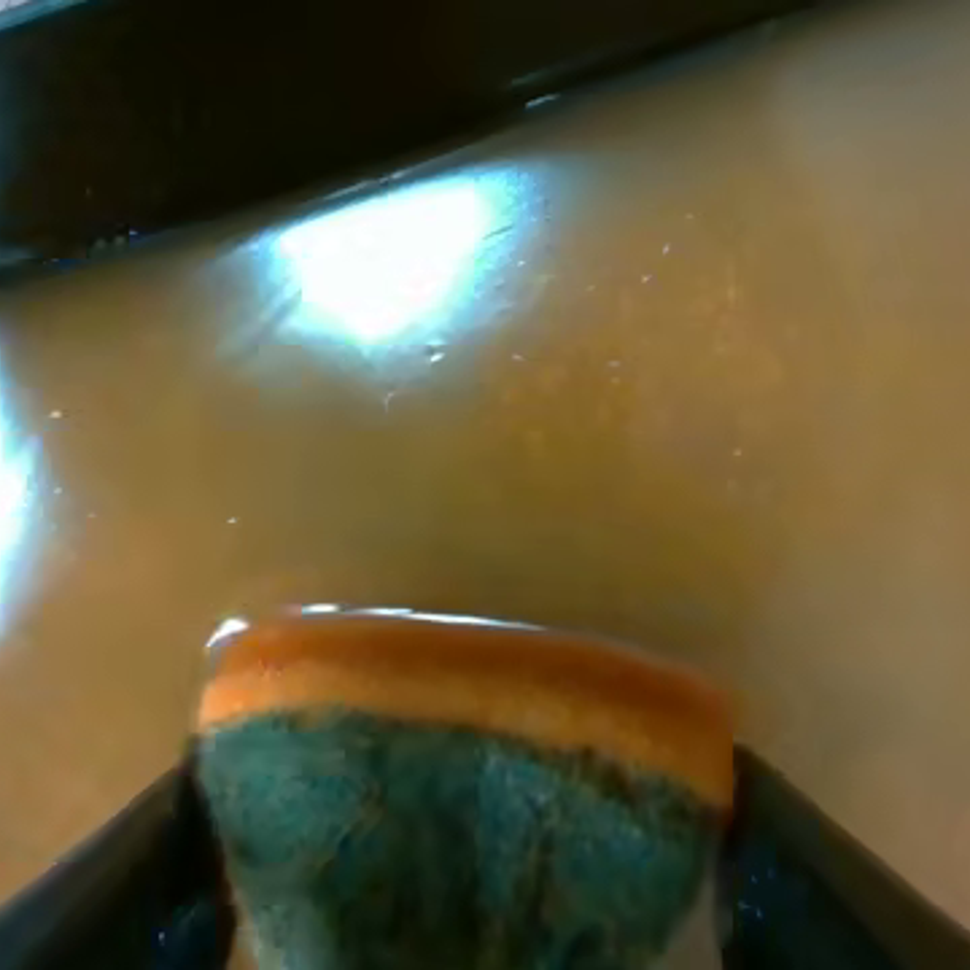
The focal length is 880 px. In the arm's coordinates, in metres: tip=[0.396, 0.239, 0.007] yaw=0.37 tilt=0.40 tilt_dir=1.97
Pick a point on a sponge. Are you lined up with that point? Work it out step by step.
Sponge: at (462, 712)
Spot straight below the gripper: (467, 796)
Offset right in the picture ≈ -0.001 m
Offset up in the picture ≈ 0.014 m
Picture right, in the arm's axes = (cos(yaw), sin(yaw)) = (cos(0.37), sin(0.37)) = (0.932, 0.362)
Picture up, in the arm's axes = (-sin(yaw), cos(yaw)) = (-0.362, 0.932)
Move = offset right * picture right + offset up * picture up = -0.001 * (0.932, 0.362) + 0.014 * (-0.362, 0.932) = (-0.006, 0.013) m
New position = tip + move = (0.396, 0.239) + (-0.006, 0.013) = (0.390, 0.252) m
Distance to move = sqrt((-0.006)^2 + 0.013^2) = 0.014 m
Lined up (within 0.02 m)? 0.014 < 0.02, so yes
